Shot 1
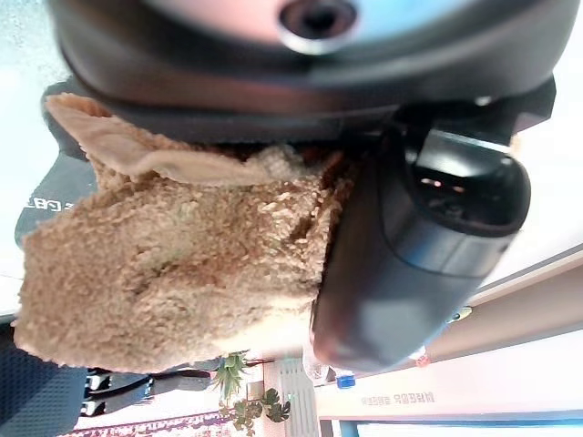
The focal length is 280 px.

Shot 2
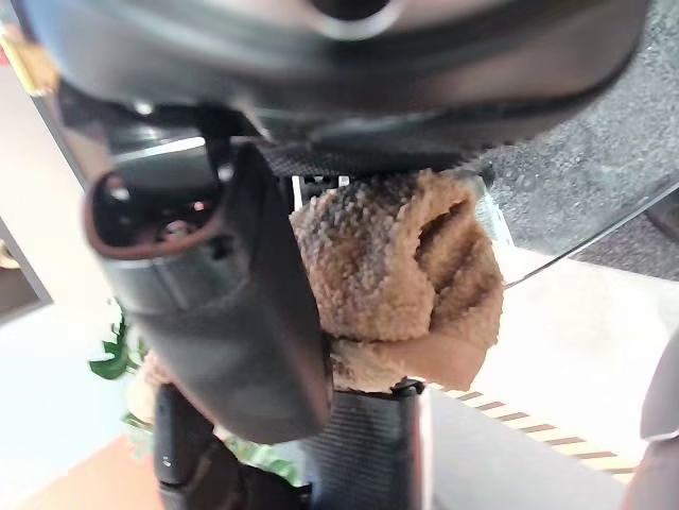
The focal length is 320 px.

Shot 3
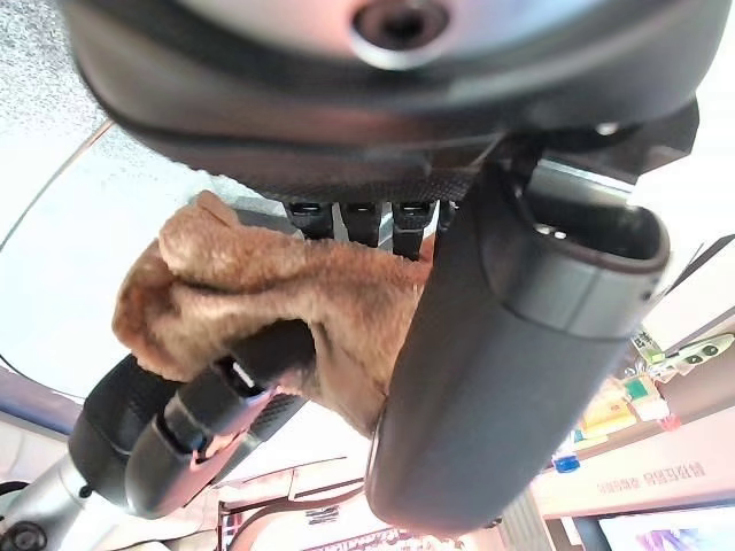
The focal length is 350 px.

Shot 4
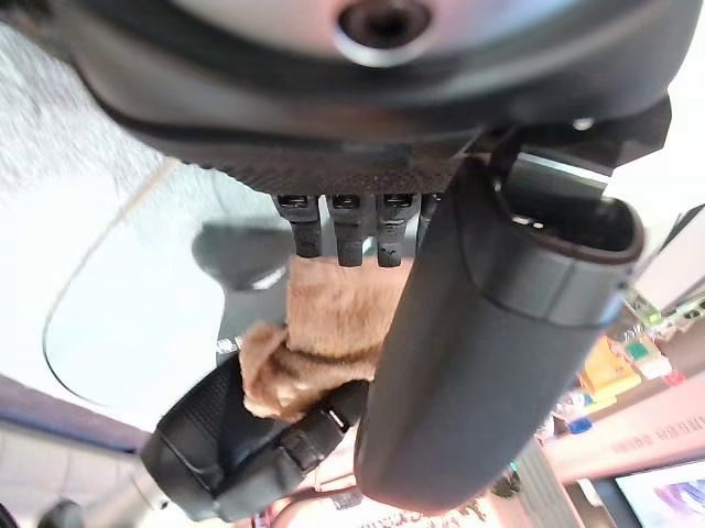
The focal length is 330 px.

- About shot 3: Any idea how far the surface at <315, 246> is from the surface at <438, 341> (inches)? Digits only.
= 3
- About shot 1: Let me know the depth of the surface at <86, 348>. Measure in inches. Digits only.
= 3
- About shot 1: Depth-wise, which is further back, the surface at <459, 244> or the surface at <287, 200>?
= surface at <287, 200>
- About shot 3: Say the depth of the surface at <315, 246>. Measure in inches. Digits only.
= 5
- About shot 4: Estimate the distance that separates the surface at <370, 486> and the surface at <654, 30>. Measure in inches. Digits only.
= 5
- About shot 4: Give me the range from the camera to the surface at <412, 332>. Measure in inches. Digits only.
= 3
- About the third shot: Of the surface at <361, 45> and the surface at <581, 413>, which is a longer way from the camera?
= surface at <581, 413>
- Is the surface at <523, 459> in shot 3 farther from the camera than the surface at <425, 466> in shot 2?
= No
